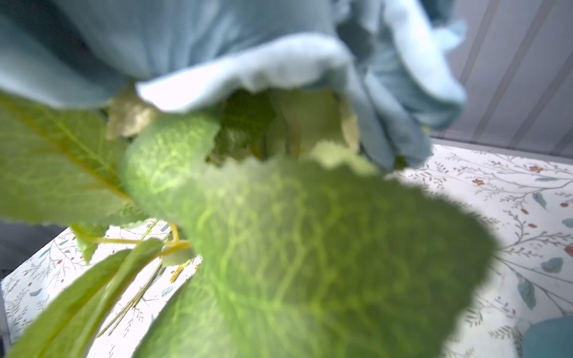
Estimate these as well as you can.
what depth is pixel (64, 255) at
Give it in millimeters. That's 458 mm.
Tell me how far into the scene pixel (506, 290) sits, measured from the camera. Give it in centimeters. Approximately 24.9 cm.
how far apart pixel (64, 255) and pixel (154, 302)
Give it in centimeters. Estimated: 30.7 cm.
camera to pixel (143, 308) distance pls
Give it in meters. Looks like 0.336 m.
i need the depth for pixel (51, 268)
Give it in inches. Its depth is about 17.3 in.
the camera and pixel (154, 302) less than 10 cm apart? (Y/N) N.
